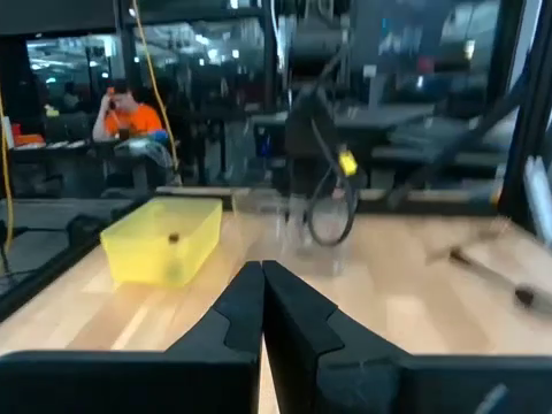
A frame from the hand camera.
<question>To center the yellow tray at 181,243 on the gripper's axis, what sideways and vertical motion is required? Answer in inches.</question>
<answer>3 inches to the left; 6 inches down</answer>
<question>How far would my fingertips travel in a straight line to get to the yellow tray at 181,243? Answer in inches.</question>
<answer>15 inches</answer>
